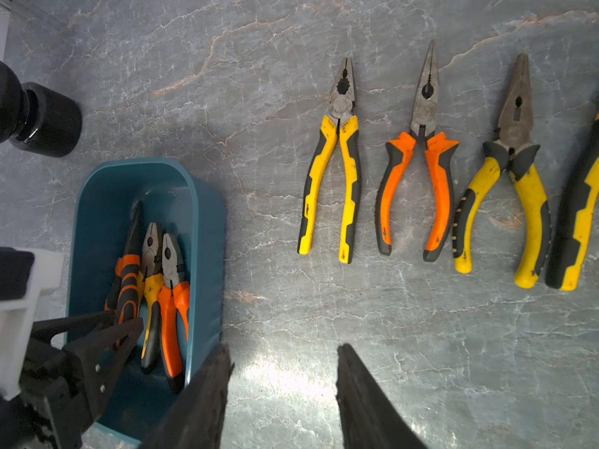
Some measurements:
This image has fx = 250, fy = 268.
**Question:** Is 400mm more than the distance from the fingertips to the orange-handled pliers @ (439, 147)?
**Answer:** yes

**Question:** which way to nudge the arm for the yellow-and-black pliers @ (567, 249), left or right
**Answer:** right

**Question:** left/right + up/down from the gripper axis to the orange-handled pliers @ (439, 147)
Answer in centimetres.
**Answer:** right by 12.6cm / up by 4.4cm

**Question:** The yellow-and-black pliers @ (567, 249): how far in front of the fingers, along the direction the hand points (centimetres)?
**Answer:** about 8.7cm

